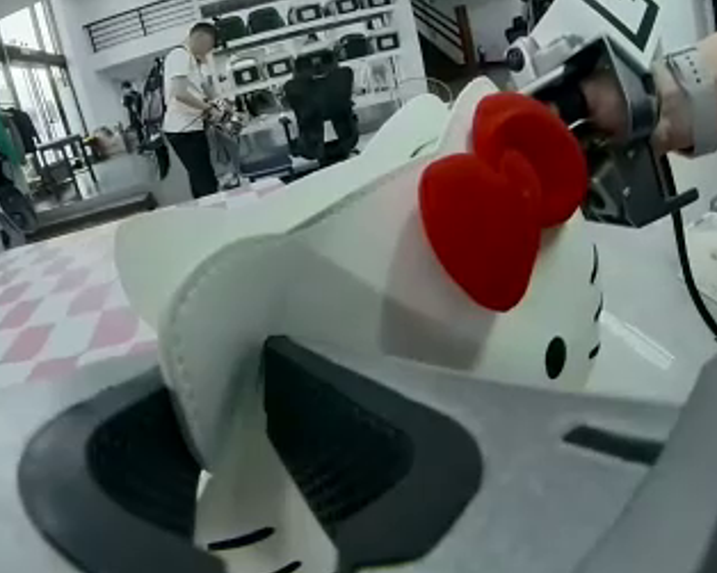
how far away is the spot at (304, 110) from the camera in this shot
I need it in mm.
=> Roughly 2326 millimeters.
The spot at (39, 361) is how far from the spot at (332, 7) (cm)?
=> Roughly 346.8 centimeters.
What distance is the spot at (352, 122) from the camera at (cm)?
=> Roughly 255.6 centimeters.
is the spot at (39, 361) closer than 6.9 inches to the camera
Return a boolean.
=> False
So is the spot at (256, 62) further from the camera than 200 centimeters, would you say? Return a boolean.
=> True
